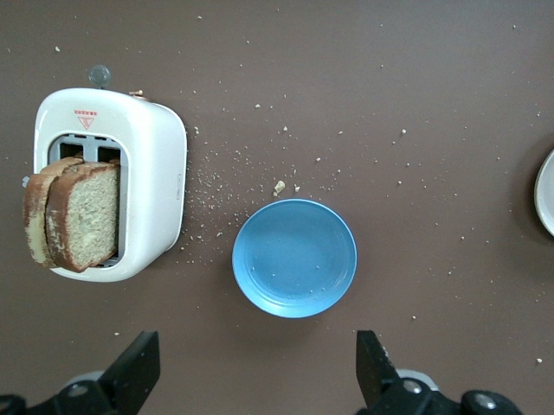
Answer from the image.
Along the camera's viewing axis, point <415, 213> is 54.8 centimeters out.
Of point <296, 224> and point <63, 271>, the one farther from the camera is point <296, 224>.
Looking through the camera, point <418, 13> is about 49.5 centimeters away.
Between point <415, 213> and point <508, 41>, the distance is 29.2 centimeters.
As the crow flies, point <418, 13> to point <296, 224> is 36.6 centimeters.
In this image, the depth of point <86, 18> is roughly 48.7 centimeters.
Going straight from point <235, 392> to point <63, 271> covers 38.0 centimeters.
